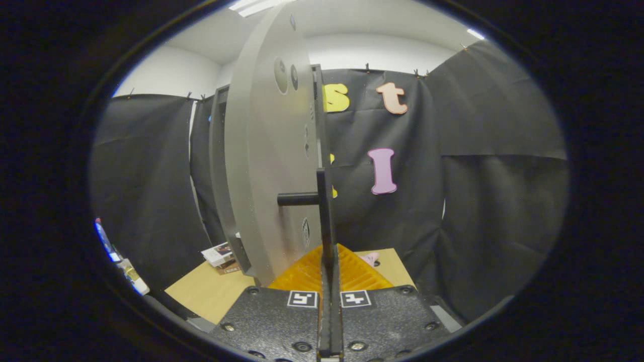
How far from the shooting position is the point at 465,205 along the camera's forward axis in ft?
2.265

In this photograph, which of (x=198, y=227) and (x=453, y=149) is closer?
(x=453, y=149)

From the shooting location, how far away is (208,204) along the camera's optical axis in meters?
0.957

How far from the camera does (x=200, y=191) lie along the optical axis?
3.071 feet

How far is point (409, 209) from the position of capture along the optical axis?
937 millimetres

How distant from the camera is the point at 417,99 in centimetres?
83.0

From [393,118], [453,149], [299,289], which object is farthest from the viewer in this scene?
[393,118]

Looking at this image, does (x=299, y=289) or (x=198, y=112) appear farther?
(x=198, y=112)

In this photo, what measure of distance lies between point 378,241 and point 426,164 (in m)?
0.644

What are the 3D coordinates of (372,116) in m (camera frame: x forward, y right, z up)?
(0.877, 0.268, 0.485)

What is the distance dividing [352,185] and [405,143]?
1.445 ft

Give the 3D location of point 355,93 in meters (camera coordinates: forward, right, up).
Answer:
(0.864, 0.177, 0.678)

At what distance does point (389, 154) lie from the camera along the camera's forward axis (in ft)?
2.938

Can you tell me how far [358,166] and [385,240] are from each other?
57.8cm

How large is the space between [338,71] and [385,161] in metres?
0.782

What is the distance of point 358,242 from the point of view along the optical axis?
1.008 meters

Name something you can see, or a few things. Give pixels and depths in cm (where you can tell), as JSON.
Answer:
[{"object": "wooden table", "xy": [211, 289], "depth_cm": 47.9}, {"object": "shoe cabinet door", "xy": [267, 166]}, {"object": "door handle", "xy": [322, 200]}]

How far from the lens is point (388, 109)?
860mm
